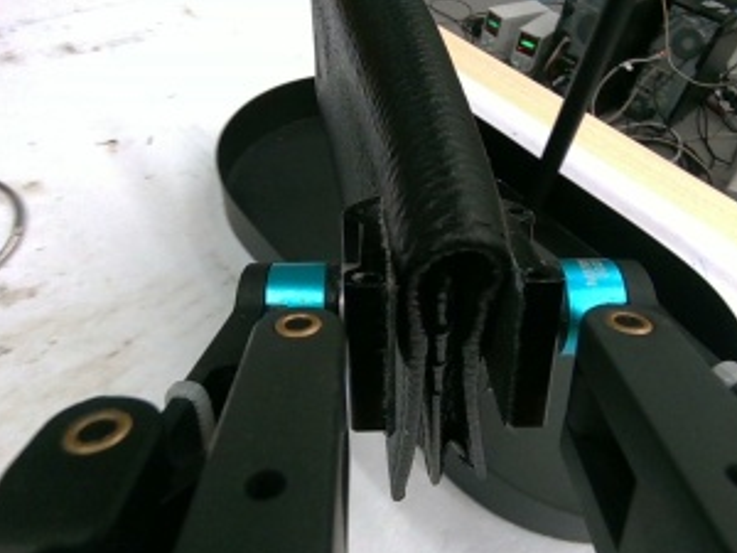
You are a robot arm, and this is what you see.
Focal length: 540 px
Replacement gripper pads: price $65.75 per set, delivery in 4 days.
**How far into the scene is the spot at pixel x=3, y=517, counting from the camera? Round it.**
5 cm

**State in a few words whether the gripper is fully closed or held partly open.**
Partly open, around an object

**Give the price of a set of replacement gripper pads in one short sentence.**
A set of replacement gripper pads costs $65.75.

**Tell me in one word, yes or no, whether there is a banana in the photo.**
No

**Which is closest to the camera between the black wallet @ x=411, y=163 and the spot at pixel x=495, y=170?**
the black wallet @ x=411, y=163

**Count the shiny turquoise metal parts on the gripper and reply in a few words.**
Two turquoise parts

